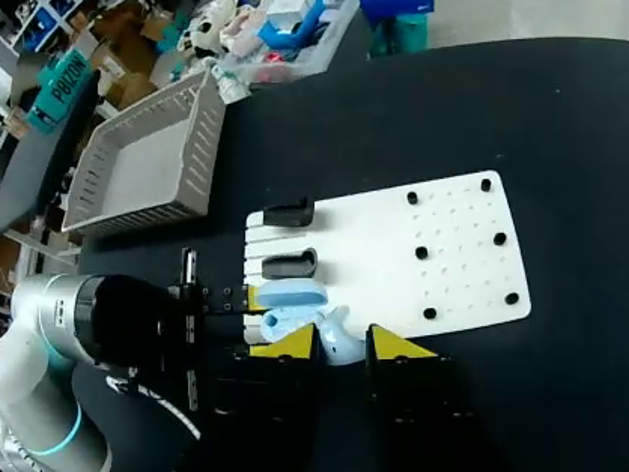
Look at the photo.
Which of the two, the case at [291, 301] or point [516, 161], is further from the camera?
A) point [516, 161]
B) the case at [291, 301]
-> A
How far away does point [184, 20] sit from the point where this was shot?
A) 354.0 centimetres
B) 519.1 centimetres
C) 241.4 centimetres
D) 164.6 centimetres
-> C
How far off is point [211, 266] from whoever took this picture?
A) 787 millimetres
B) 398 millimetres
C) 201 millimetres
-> B
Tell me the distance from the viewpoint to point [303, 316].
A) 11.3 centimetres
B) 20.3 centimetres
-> B
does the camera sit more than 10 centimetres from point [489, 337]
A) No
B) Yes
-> B
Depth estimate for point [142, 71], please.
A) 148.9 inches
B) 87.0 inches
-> B
